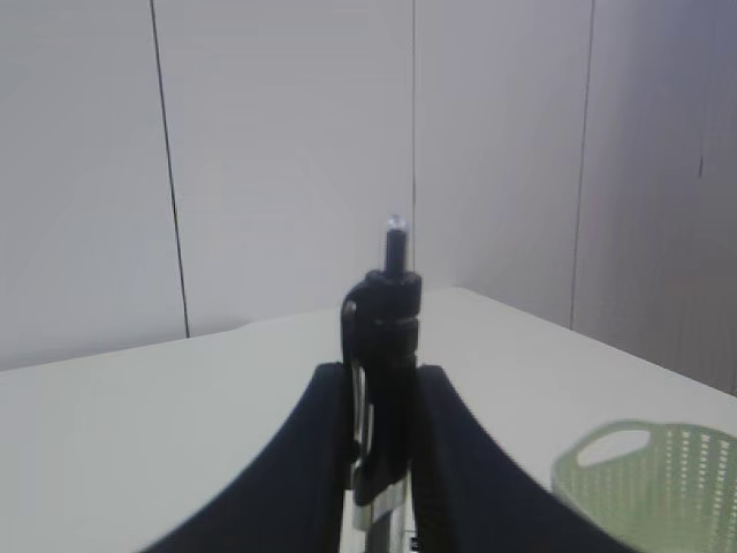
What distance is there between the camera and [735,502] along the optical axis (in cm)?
38.7

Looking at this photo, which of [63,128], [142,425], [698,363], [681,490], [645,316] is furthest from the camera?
[698,363]

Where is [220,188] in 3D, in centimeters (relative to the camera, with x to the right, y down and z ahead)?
(-22.0, -10.1, 83.7)

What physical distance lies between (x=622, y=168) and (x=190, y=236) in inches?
35.69

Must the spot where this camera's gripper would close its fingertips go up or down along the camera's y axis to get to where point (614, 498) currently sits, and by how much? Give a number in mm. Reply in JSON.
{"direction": "down", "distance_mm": 135}

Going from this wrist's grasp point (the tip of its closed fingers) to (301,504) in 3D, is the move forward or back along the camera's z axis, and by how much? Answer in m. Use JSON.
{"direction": "back", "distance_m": 0.049}

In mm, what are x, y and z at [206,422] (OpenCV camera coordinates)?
(-171, 174, 600)

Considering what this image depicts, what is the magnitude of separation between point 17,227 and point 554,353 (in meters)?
0.718

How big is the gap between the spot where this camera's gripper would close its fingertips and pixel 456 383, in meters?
0.583

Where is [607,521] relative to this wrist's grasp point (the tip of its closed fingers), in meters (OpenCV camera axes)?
(0.161, 0.150, 0.271)

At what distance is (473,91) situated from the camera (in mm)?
1007

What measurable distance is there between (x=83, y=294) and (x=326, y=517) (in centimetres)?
80.7

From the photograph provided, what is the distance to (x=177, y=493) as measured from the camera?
0.486 metres

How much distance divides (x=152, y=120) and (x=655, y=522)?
72.5 cm

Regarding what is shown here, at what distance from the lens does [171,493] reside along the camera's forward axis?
0.486 metres

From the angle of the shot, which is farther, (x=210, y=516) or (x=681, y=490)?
(x=681, y=490)

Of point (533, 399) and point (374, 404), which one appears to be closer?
point (374, 404)

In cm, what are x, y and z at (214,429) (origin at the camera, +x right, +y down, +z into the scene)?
(-15.9, 17.8, 58.7)

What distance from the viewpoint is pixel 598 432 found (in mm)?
385

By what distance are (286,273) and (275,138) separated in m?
0.213

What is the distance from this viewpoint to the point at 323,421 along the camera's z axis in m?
0.093

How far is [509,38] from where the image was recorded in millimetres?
1018

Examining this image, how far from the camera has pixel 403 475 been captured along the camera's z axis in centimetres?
11.7

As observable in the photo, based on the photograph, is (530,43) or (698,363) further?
(698,363)

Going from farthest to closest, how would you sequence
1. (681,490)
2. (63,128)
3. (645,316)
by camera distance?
(645,316) > (63,128) > (681,490)

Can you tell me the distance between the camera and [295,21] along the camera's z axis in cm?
83.6

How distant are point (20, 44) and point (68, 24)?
2.40 inches
